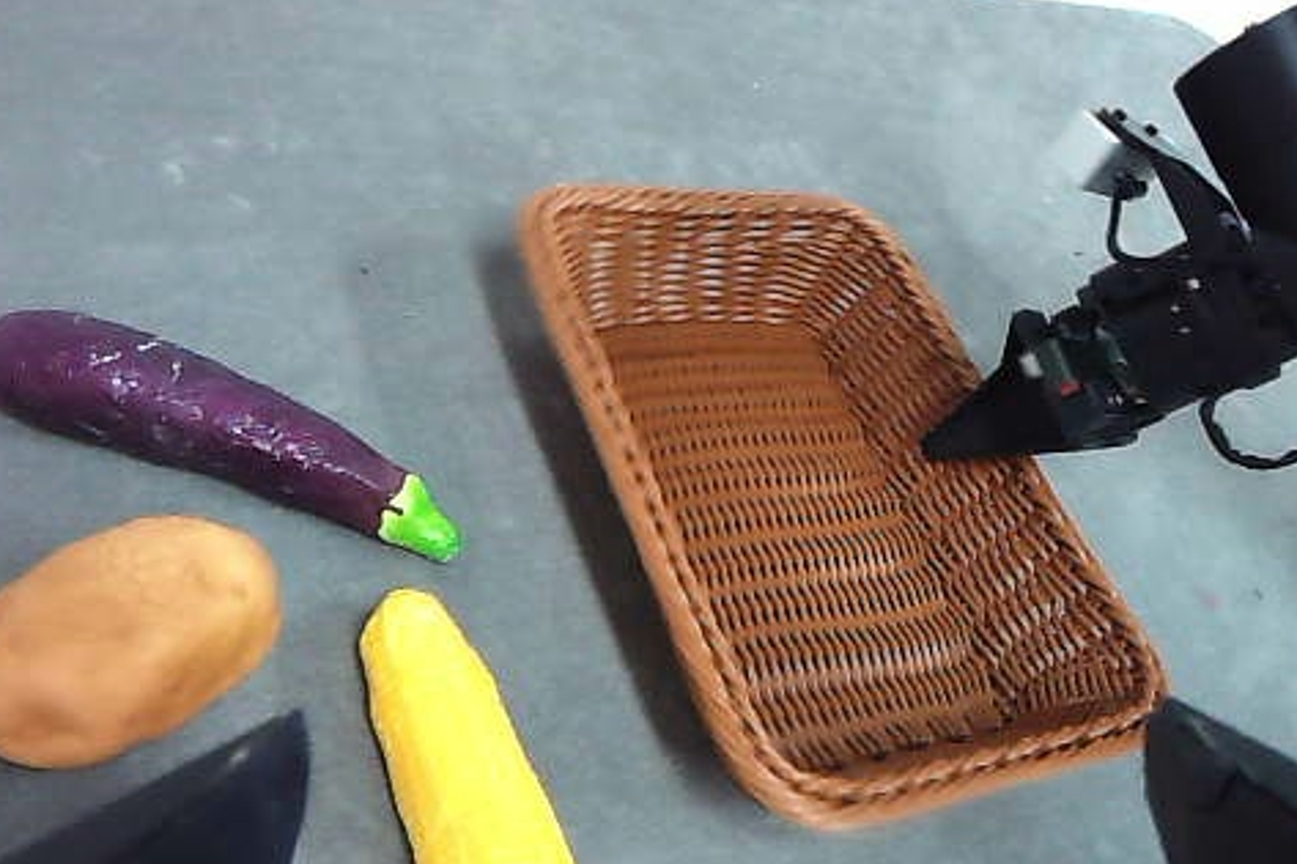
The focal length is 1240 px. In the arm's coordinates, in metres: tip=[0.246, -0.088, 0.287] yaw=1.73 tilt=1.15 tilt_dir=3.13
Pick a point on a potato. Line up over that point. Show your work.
Potato: at (127, 629)
Where the gripper would land: below the picture
Error right in the picture ≈ -0.100 m
Error up in the picture ≈ 0.140 m
Picture right, in the arm's axes = (cos(yaw), sin(yaw)) = (cos(1.73), sin(1.73)) = (-0.159, 0.987)
Picture up, in the arm's axes = (-sin(yaw), cos(yaw)) = (-0.987, -0.159)
Move = error right * picture right + error up * picture up = -0.100 * (-0.159, 0.987) + 0.140 * (-0.987, -0.159) = (-0.122, -0.121) m
Goal = tip + move = (0.246, -0.088) + (-0.122, -0.121) = (0.124, -0.209) m
Length of the move = sqrt((-0.122)^2 + (-0.121)^2) = 0.172 m
Lined up to begin with (within 0.02 m)? 0.172 >= 0.02, so no
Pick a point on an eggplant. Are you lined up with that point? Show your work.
Eggplant: at (97, 382)
Where the gripper would land: below the picture
Error right in the picture ≈ -0.141 m
Error up in the picture ≈ 0.243 m
Picture right, in the arm's axes = (cos(yaw), sin(yaw)) = (cos(1.73), sin(1.73)) = (-0.159, 0.987)
Picture up, in the arm's axes = (-sin(yaw), cos(yaw)) = (-0.987, -0.159)
Move = error right * picture right + error up * picture up = -0.141 * (-0.159, 0.987) + 0.243 * (-0.987, -0.159) = (-0.217, -0.178) m
Goal = tip + move = (0.246, -0.088) + (-0.217, -0.178) = (0.029, -0.266) m
Length of the move = sqrt((-0.217)^2 + (-0.178)^2) = 0.281 m
Lined up (within 0.02 m)? 0.281 >= 0.02, so no
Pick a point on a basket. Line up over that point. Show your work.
Basket: at (903, 632)
Where the gripper would land: below the picture
Error right in the picture ≈ 0.172 m
Error up in the picture ≈ 0.243 m
Picture right, in the arm's axes = (cos(yaw), sin(yaw)) = (cos(1.73), sin(1.73)) = (-0.159, 0.987)
Picture up, in the arm's axes = (-sin(yaw), cos(yaw)) = (-0.987, -0.159)
Move = error right * picture right + error up * picture up = 0.172 * (-0.159, 0.987) + 0.243 * (-0.987, -0.159) = (-0.267, 0.131) m
Goal = tip + move = (0.246, -0.088) + (-0.267, 0.131) = (-0.021, 0.043) m
Length of the move = sqrt((-0.267)^2 + 0.131^2) = 0.297 m
Lined up to begin with (within 0.02 m)? 0.297 >= 0.02, so no
